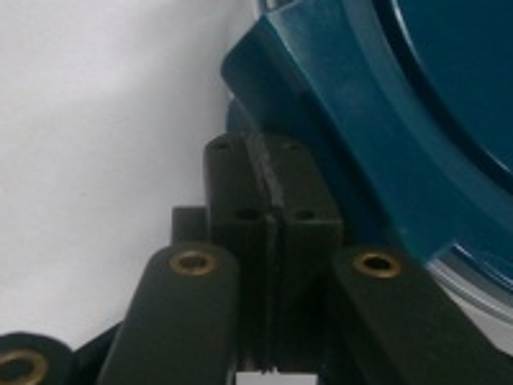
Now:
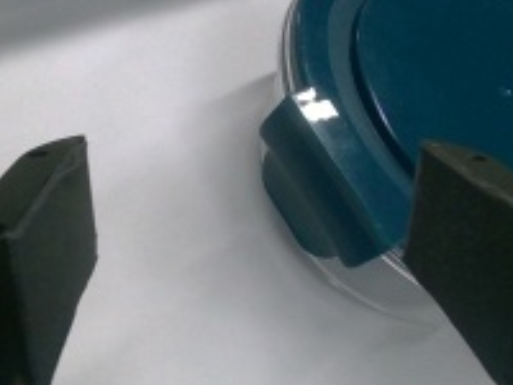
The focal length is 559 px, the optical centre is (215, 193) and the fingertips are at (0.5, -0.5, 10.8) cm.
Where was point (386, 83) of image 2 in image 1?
out of view
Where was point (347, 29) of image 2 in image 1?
out of view
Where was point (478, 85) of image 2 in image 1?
out of view
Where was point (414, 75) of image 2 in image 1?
out of view
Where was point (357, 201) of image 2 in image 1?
[374, 189]
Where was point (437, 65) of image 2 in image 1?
out of view
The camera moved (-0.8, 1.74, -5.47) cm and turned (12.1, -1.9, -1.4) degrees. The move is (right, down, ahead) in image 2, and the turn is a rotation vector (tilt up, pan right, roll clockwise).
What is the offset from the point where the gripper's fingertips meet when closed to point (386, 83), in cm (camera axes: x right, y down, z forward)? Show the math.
Same point in image 1: out of view, so can't triangulate
Depth ≈ 16.5 cm
Right of the camera = (x - centre x) * depth / focal length = (386 - 215) * 16.5 / 559 = 5.0 cm
Down from the camera = (y - centre y) * depth / focal length = (83 - 193) * 16.5 / 559 = -3.2 cm
From the fingertips = (right, down, depth) - fingertips = (5.0, -3.2, 16.5) - (0.5, -0.5, 10.8) = (4.5, -2.7, 5.7) cm
If I closed now, would that point be between the fingertips? no
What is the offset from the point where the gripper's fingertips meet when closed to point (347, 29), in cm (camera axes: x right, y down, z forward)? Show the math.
Same point in image 1: out of view, so can't triangulate
Depth ≈ 17.3 cm
Right of the camera = (x - centre x) * depth / focal length = (347 - 215) * 17.3 / 559 = 4.1 cm
Down from the camera = (y - centre y) * depth / focal length = (29 - 193) * 17.3 / 559 = -5.1 cm
From the fingertips = (right, down, depth) - fingertips = (4.1, -5.1, 17.3) - (0.5, -0.5, 10.8) = (3.6, -4.6, 6.5) cm
If I closed now, would that point be between the fingertips? no
